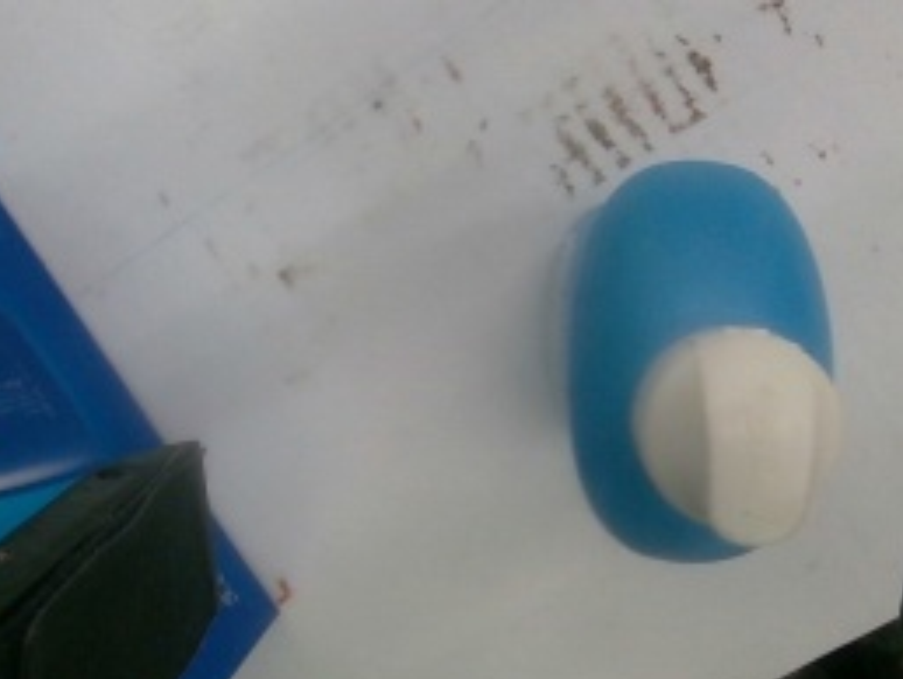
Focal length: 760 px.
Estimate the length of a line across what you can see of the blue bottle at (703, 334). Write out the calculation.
Physical size ≈ 8.0 cm
Edge pixels: (703, 162), (703, 558)
Apparent size = 558 − 162 = 396 px
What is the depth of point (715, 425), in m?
0.12
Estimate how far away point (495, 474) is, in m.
0.32
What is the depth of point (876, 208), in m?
0.29
